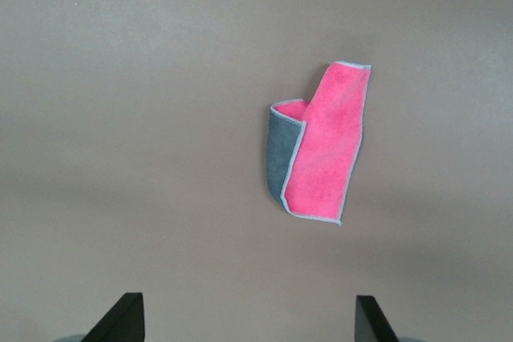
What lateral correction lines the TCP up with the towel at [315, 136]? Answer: 6.8 centimetres to the right to line up with the towel at [315, 136].
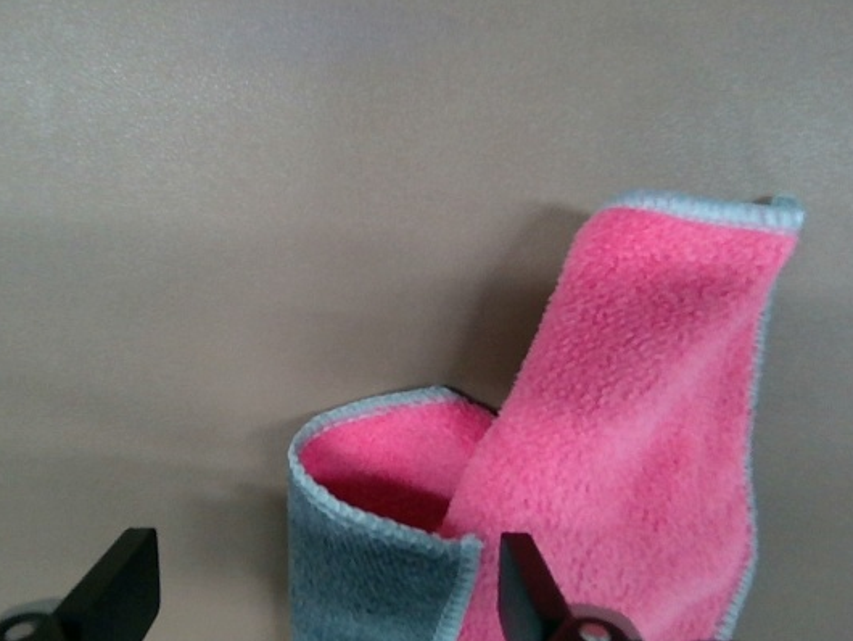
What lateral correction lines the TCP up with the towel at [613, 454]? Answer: 7.1 centimetres to the right to line up with the towel at [613, 454].
